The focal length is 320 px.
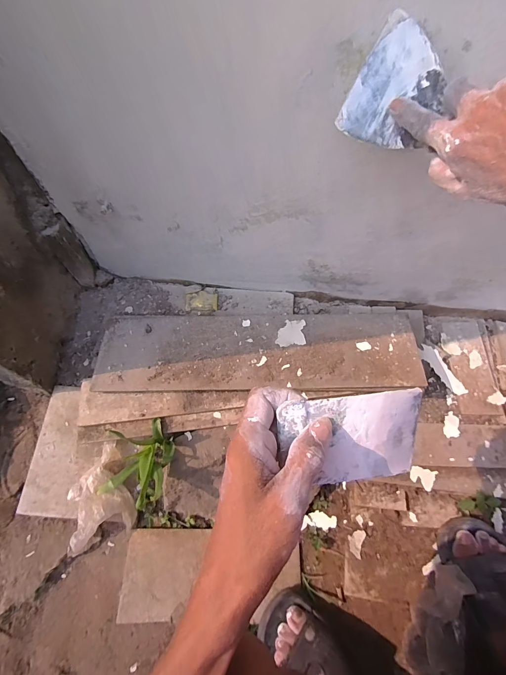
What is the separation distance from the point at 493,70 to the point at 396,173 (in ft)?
0.41

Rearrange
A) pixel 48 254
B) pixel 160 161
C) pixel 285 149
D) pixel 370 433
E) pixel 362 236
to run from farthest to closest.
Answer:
pixel 48 254 → pixel 362 236 → pixel 160 161 → pixel 285 149 → pixel 370 433

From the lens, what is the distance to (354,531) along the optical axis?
0.56m

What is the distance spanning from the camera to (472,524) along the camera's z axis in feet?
1.74

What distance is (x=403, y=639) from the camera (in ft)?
1.66

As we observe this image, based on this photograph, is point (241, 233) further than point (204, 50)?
Yes

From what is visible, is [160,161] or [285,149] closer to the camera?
[285,149]

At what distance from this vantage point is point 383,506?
1.863ft

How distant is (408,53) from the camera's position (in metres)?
0.28

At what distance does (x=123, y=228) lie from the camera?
0.57 metres

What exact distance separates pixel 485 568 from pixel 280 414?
1.777 feet

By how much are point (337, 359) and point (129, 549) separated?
495 mm

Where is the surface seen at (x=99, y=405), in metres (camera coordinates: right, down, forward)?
(-0.282, 0.124, 0.582)

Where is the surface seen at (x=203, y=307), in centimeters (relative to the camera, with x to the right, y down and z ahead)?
(-10.4, -6.3, 67.3)

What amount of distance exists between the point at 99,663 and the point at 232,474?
0.60 m

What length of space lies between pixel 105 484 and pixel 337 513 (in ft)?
1.38

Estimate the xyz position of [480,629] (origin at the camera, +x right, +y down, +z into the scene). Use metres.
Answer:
(0.338, 0.434, 0.472)

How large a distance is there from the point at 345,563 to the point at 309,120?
2.231 ft

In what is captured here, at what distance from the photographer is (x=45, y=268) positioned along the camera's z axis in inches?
23.25

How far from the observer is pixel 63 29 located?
331mm

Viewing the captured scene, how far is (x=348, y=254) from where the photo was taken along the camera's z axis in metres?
0.57

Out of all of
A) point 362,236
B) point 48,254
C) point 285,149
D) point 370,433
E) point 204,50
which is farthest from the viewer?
point 48,254

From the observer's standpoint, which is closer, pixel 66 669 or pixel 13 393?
pixel 66 669
